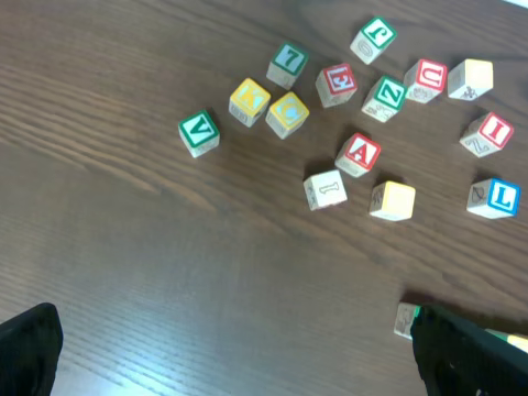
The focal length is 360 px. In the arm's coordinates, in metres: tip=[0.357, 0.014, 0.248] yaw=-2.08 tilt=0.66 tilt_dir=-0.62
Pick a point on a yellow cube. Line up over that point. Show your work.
Yellow cube: at (249, 100)
Going straight down, the gripper lands at: (209, 284)
Error right in the image ≈ 0.034 m
Error up in the image ≈ 0.176 m
Image right, in the arm's axes = (cos(yaw), sin(yaw)) = (cos(-2.08), sin(-2.08)) = (-0.487, -0.873)
Image up, in the arm's axes = (-sin(yaw), cos(yaw)) = (0.873, -0.487)
Move = error right × image right + error up × image up = 0.034 × (-0.487, -0.873) + 0.176 × (0.873, -0.487) = (0.137, -0.115) m
Target = tip + move = (0.357, 0.014) + (0.137, -0.115) = (0.494, -0.101) m
Length of the move = √(0.137² + (-0.115)²) = 0.179 m
Lined up to begin with (within 0.02 m)? 0.179 ≥ 0.02, so no
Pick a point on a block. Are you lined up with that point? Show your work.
Block: at (376, 36)
Going straight down, the gripper lands at: (209, 284)
Error right in the image ≈ 0.168 m
Error up in the image ≈ 0.253 m
Image right, in the arm's axes = (cos(yaw), sin(yaw)) = (cos(-2.08), sin(-2.08)) = (-0.487, -0.873)
Image up, in the arm's axes = (-sin(yaw), cos(yaw)) = (0.873, -0.487)
Move = error right × image right + error up × image up = 0.168 × (-0.487, -0.873) + 0.253 × (0.873, -0.487) = (0.139, -0.270) m
Target = tip + move = (0.357, 0.014) + (0.139, -0.270) = (0.496, -0.256) m
Length of the move = √(0.139² + (-0.270)²) = 0.304 m
Lined up (within 0.02 m)? 0.304 ≥ 0.02, so no
